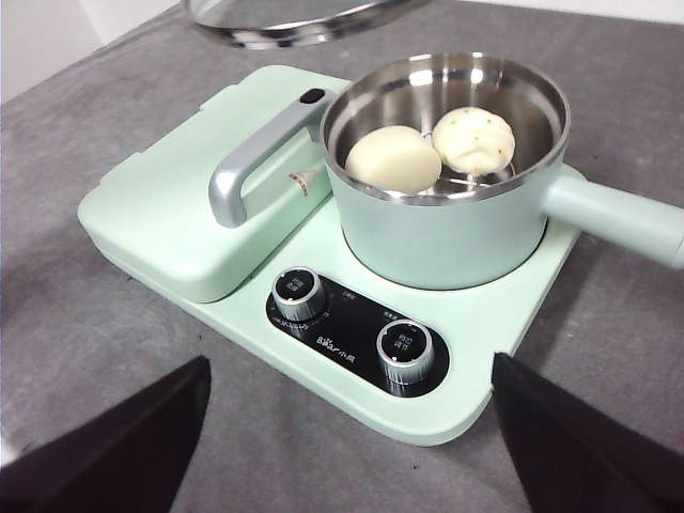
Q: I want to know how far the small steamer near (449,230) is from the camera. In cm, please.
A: 27.9 cm
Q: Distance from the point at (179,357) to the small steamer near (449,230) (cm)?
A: 24.1 cm
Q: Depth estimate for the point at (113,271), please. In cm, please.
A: 46.1 cm
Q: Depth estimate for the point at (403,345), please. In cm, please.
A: 27.9 cm
